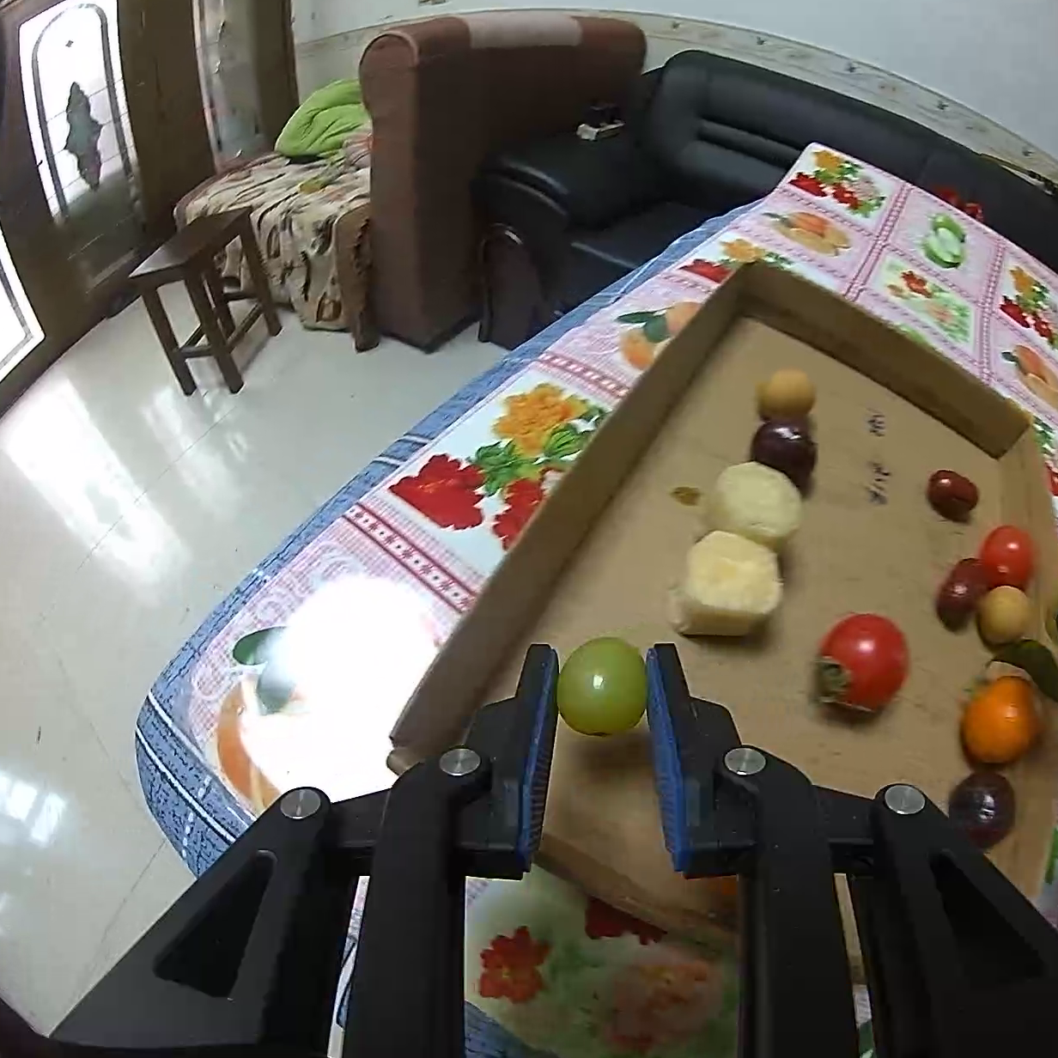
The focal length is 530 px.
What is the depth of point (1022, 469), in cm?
23.3
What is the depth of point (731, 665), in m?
0.169
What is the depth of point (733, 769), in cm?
7.5
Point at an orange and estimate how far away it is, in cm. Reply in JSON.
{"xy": [1000, 726], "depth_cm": 13.8}
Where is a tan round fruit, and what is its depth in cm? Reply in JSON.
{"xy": [1005, 613], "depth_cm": 17.4}
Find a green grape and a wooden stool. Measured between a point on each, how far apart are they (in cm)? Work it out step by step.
Green grape: at (599, 695), depth: about 11.3 cm
Wooden stool: at (189, 257), depth: about 95.6 cm
Difference across the image: about 132.3 cm
Depth difference = 95.6 - 11.3 = 84.3 cm
Distance = sqrt(difference across the image^2 + depth difference^2) = sqrt(132.3^2 + 84.3^2) = 156.9 cm
